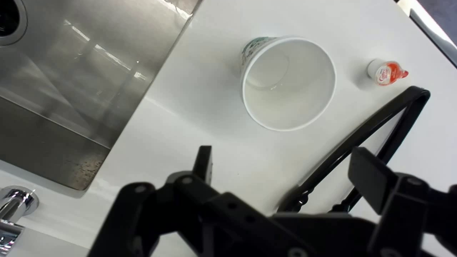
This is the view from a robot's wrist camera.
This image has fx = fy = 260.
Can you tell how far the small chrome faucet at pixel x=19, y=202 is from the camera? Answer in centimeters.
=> Around 38.8 cm
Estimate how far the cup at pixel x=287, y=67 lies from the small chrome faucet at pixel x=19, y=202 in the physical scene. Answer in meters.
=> Around 0.436 m
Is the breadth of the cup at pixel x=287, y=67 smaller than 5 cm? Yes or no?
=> No
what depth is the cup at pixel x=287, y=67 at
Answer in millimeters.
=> Around 355 mm
